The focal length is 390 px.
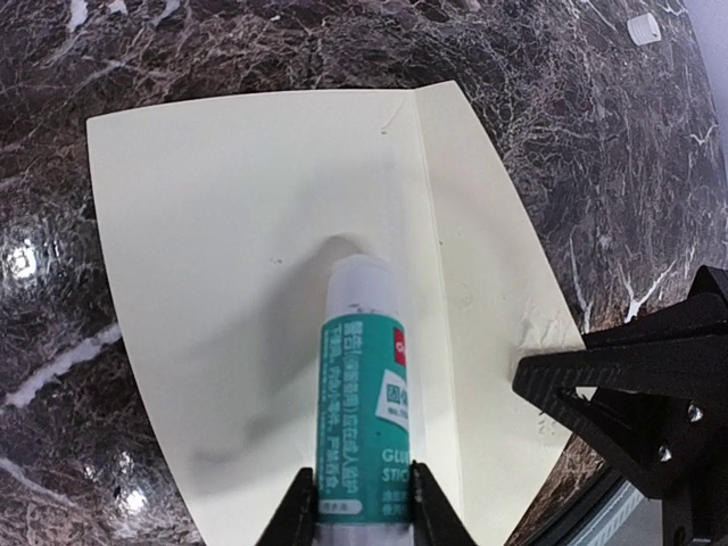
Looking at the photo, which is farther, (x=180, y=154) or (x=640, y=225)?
(x=640, y=225)

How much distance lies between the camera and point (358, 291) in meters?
0.104

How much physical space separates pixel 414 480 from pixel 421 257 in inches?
3.13

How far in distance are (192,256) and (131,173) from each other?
0.100ft

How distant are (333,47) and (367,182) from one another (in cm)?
5.0

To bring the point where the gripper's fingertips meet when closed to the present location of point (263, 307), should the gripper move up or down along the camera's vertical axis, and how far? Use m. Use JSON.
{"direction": "up", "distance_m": 0.044}

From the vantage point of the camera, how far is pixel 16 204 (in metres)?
0.081

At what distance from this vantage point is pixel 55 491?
8.7 centimetres

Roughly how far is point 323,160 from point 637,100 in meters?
0.259

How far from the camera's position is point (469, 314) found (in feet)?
0.449

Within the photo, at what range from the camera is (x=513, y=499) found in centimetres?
14.8

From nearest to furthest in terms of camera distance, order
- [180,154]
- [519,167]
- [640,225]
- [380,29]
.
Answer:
[180,154] < [380,29] < [519,167] < [640,225]

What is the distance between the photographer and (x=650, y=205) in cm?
22.7

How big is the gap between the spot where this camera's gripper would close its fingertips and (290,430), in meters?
0.037

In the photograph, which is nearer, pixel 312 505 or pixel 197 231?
pixel 312 505

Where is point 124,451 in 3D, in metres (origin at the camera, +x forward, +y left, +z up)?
(0.099, 0.071, -0.055)

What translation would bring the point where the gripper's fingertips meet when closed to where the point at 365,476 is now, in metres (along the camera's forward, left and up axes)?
(-0.017, 0.000, 0.011)

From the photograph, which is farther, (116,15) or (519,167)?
(519,167)

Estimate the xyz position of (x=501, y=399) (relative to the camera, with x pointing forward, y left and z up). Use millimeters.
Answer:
(134, -55, -47)

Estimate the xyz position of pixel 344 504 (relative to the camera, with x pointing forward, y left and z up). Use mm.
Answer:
(72, 2, -48)

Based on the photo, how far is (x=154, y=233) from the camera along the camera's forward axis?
100 millimetres

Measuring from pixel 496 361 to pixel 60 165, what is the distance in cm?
15.4

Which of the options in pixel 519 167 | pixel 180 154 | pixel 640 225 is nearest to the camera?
pixel 180 154

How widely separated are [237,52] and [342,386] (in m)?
0.103

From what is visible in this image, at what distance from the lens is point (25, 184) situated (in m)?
0.082

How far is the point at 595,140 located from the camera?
188 mm

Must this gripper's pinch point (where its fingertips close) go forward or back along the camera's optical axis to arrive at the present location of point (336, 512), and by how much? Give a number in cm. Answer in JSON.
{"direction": "back", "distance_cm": 2.1}
